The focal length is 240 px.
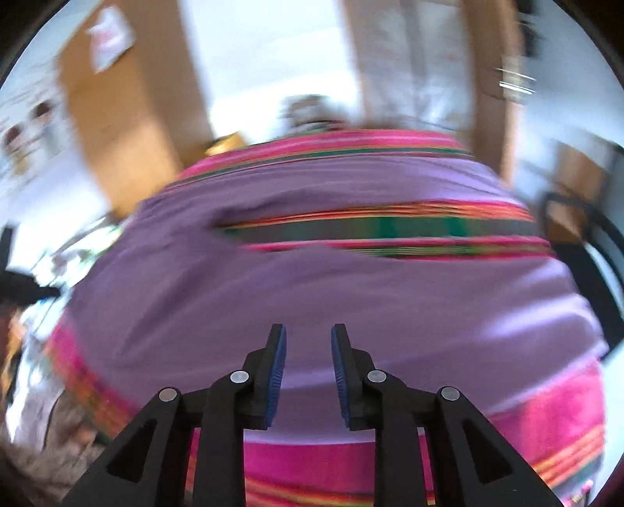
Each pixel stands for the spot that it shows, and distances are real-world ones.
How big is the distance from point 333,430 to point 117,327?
25.1 centimetres

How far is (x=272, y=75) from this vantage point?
3.595ft

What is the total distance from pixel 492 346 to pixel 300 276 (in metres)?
0.160

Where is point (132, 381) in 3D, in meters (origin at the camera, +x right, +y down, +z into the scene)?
(-0.160, 0.101, 0.152)

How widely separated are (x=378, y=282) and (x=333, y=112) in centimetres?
141.6

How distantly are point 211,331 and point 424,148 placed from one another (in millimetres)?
486

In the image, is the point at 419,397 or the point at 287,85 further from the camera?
the point at 287,85

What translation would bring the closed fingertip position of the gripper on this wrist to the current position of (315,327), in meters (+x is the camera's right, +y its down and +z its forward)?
(0.001, 0.005, 0.035)

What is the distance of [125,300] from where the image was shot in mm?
232

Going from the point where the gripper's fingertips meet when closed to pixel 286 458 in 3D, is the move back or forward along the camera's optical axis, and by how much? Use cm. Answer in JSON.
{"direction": "back", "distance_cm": 2.2}

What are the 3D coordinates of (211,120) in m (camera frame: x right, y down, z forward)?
(-0.680, -0.999, 1.312)

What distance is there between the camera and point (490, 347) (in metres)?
0.122

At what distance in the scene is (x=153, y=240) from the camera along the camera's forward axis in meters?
0.316

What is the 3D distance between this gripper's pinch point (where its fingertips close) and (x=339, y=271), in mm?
81

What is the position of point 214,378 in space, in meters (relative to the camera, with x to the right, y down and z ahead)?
(-0.068, 0.078, 0.147)

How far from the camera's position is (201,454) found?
4.2 centimetres

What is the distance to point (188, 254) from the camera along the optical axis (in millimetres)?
262

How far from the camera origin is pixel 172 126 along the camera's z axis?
97.4cm

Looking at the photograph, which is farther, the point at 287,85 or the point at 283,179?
the point at 287,85

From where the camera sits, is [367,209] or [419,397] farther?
[367,209]

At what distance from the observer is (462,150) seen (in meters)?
0.395

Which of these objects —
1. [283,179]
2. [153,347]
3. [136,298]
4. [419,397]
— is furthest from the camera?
[283,179]

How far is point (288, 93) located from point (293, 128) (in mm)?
260

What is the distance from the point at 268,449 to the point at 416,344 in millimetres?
114

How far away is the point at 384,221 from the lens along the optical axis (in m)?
0.250

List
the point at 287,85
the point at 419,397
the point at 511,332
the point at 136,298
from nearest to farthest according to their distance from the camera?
the point at 419,397 < the point at 511,332 < the point at 136,298 < the point at 287,85

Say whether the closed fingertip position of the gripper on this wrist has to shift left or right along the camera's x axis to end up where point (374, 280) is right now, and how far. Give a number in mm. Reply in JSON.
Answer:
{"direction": "right", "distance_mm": 49}
